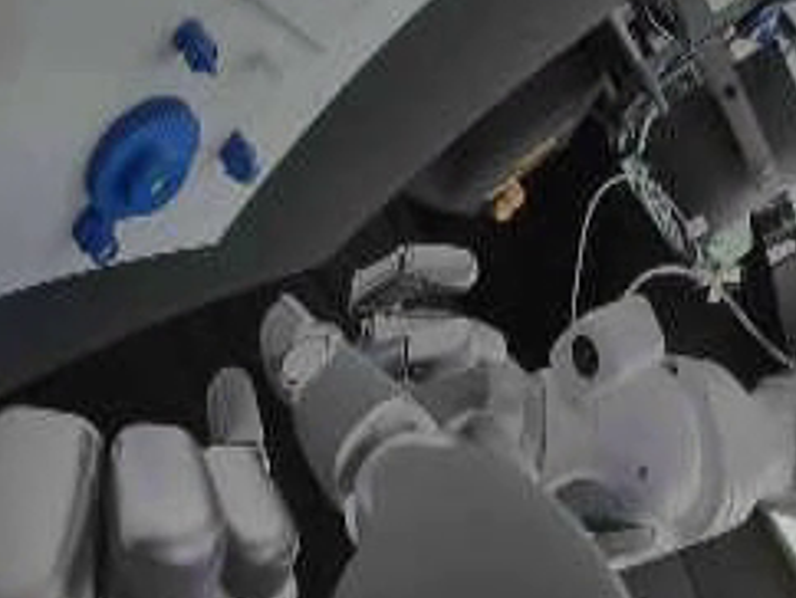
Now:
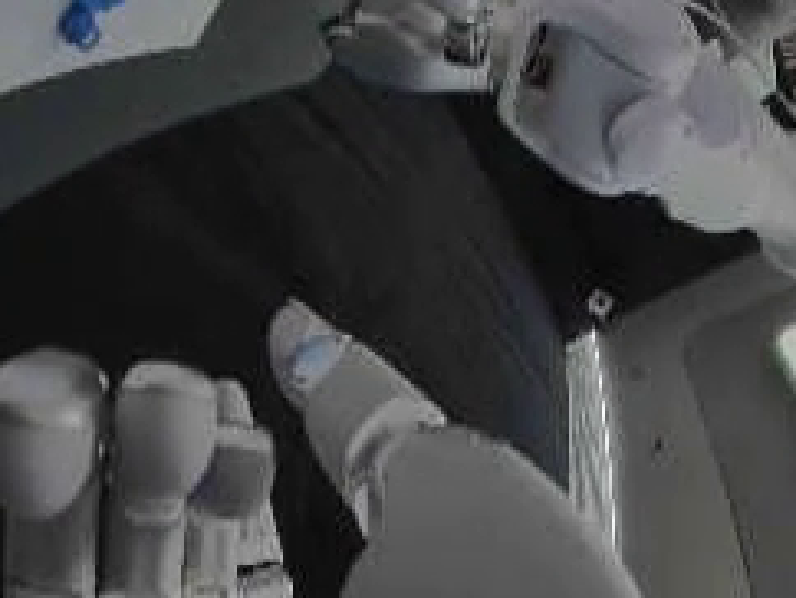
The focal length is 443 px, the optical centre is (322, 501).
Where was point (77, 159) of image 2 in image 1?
[89, 347]
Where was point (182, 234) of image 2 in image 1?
[189, 404]
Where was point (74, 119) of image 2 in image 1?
[88, 313]
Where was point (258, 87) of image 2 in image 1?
[277, 274]
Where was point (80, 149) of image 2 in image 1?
[93, 338]
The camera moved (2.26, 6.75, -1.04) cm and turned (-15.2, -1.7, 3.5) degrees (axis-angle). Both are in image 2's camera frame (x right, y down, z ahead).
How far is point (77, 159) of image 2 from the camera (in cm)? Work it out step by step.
In image 1: (89, 347)
Lens distortion: too large to triangulate
Depth by eye ≈ 31.7 cm
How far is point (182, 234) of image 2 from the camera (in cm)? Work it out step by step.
In image 1: (189, 404)
Lens distortion: too large to triangulate
Depth by eye ≈ 78.1 cm
